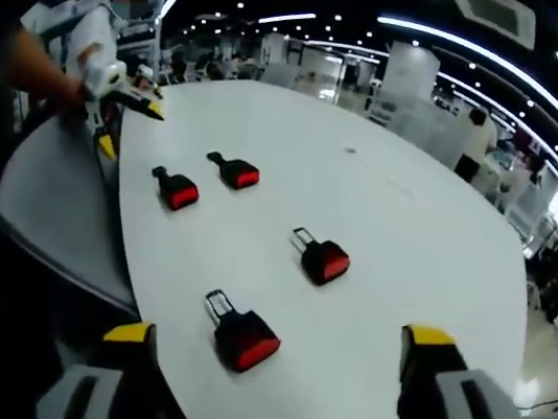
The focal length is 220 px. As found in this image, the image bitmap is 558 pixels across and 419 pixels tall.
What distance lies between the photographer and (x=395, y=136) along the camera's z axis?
39.19 inches

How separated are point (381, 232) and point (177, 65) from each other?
18.541 feet

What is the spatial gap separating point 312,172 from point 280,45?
587.8 cm

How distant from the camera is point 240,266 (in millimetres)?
261

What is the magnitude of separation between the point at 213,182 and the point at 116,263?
224 mm

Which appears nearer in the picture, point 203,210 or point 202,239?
point 202,239

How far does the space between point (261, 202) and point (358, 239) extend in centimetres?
17.0

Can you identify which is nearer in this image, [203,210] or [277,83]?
[203,210]

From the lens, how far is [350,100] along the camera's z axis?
4.636 meters

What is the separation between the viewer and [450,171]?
80.6cm

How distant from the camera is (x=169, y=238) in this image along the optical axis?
0.275 meters

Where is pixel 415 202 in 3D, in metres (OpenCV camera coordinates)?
(0.338, -0.025, 0.473)

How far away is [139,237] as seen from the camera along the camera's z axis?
26.6 cm

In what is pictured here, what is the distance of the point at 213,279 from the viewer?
240mm

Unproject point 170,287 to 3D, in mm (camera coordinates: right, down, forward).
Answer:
(-124, 88, 220)

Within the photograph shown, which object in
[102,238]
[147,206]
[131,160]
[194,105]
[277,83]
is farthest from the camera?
[277,83]

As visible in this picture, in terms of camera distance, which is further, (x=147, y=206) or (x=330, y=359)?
(x=147, y=206)

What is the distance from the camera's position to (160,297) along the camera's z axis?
0.208 m

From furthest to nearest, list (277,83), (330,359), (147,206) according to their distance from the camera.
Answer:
(277,83) > (147,206) > (330,359)

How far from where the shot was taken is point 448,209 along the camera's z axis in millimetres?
496

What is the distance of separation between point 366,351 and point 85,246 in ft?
1.137

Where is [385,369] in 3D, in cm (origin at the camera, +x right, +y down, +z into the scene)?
(12.1, 17.3, 17.6)

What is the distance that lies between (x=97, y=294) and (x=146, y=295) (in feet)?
0.200
